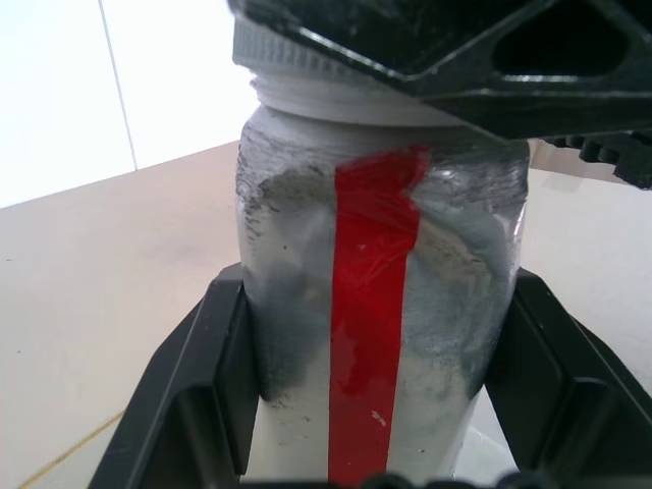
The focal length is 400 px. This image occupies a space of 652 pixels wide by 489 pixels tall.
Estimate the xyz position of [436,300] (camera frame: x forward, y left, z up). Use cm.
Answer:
(6.2, -1.7, -0.8)

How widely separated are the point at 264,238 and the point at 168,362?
0.080 feet

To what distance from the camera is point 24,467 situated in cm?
18.6

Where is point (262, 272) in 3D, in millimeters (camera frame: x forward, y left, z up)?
(67, 11, -4)

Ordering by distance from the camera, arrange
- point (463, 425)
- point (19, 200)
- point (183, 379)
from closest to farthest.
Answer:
point (183, 379), point (463, 425), point (19, 200)

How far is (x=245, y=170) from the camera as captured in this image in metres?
0.065

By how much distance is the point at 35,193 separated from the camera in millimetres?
480

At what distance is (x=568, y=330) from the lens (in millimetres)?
65

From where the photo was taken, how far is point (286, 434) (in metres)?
0.082

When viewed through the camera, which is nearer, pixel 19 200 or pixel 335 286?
pixel 335 286

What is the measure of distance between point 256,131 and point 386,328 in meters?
0.037

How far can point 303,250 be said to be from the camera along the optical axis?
0.201 ft

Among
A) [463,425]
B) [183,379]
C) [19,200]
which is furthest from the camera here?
[19,200]

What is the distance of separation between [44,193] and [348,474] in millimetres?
551

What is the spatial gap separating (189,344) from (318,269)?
24 millimetres

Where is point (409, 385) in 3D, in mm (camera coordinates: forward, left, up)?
(69, -14, -24)

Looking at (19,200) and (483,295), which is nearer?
(483,295)

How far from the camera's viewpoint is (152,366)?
63 mm

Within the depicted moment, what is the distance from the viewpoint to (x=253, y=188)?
63 millimetres

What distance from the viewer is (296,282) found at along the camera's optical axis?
6.4 centimetres

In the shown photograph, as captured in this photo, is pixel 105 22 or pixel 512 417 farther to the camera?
pixel 105 22

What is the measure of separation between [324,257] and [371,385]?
25 millimetres

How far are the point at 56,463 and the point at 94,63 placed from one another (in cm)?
49.1
